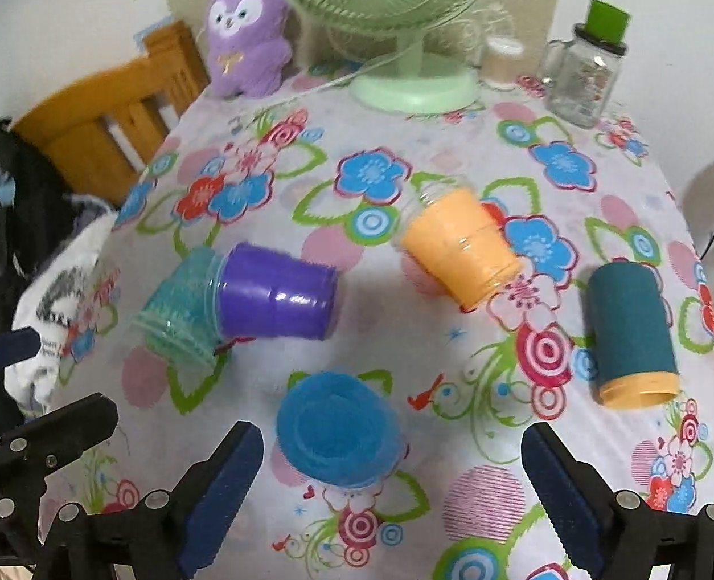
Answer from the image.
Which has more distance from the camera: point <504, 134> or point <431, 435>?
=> In terms of distance to the camera, between point <431, 435> and point <504, 134> the larger belongs to point <504, 134>.
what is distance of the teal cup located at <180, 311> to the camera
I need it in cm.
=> The teal cup located at <180, 311> has a depth from the camera of 22 centimeters.
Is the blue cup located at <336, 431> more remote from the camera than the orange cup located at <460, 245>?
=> nope
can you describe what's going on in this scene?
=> several colourful cups are spread out on a flowery tablecloth, with some lying on their sides. behind them are a pale green fan, a purple plush toy and a clear jar with a green top. dark gripper parts show at the bottom and left edges.
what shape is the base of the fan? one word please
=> round
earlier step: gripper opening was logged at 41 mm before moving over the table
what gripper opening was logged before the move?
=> the gripper opening was logged at 41 mm.
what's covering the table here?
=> a floral-patterned tablecloth
